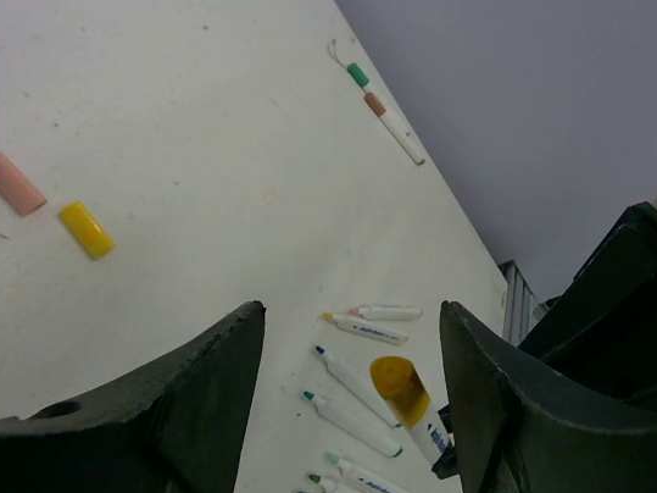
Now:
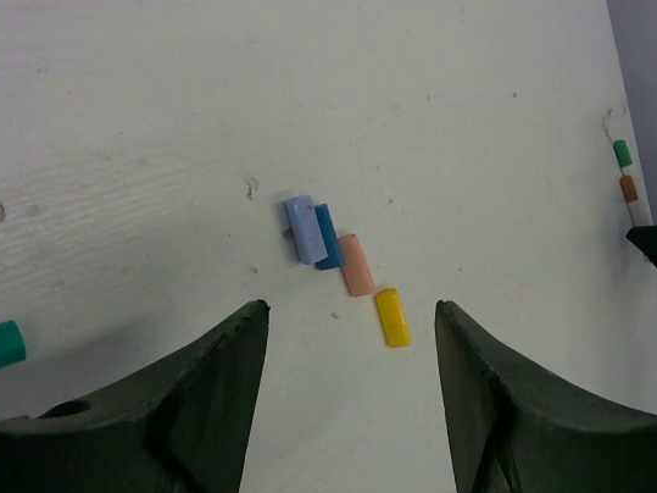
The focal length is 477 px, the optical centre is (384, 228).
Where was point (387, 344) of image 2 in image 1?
[90, 257]
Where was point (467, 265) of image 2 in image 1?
[184, 178]
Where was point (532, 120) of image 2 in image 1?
[235, 49]
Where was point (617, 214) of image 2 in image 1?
[368, 126]
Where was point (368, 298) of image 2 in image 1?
[48, 214]
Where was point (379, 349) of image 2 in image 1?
[83, 264]
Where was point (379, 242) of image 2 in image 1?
[50, 163]
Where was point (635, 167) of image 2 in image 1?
[376, 85]
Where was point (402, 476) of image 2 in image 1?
hidden
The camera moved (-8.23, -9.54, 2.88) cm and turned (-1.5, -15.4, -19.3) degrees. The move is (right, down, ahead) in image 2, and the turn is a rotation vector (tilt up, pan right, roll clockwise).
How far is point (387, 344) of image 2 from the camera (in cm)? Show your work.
In image 1: (90, 257)
Lens distortion: small
Without the rotation = (90, 257) rotated by (1.5, 15.4, 19.3) degrees = (251, 174)
Parallax in y = 174 − 344 = -170 px
Pixels from centre = 174 − 228 = -54 px
Depth = (focal length × move down − pixels from centre × move ahead) ÷ parallax = (477 × (-9.54) − (-54) × 2.88) ÷ (-170) = (-4550.58 − (-155.52)) ÷ (-170) = -4395.06 ÷ (-170) = 25.9 cm
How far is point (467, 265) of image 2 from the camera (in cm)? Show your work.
In image 1: (184, 178)
Lens distortion: small
Without the rotation = (184, 178) rotated by (1.5, 15.4, 19.3) degrees = (347, 130)
Parallax in y = 130 − 265 = -135 px
Pixels from centre = 130 − 228 = -98 px
Depth = (focal length × move down − pixels from centre × move ahead) ÷ parallax = (477 × (-9.54) − (-98) × 2.88) ÷ (-135) = (-4550.58 − (-282.24)) ÷ (-135) = -4268.34 ÷ (-135) = 31.6 cm
